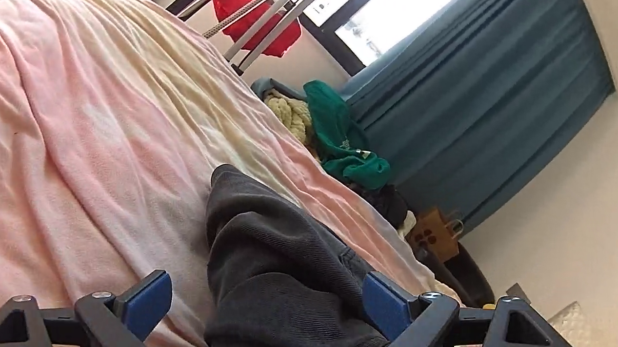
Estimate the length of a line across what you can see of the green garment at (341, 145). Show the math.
True size ~ 54.8 cm
Edges: (306, 95), (373, 190)
Size in the image = sqrt((373 - 306)**2 + (190 - 95)**2) = 116 px
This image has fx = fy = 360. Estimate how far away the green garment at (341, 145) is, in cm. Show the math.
Depth = focal length * true size / size in the image = 360 * 54.8 / 116 = 170.1 cm
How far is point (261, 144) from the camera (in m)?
0.645
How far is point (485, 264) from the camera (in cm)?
194.6
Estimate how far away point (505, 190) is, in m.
2.056
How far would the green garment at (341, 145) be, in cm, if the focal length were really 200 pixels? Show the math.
Depth = focal length * true size / size in the image = 200 * 54.8 / 116 = 94.5 cm
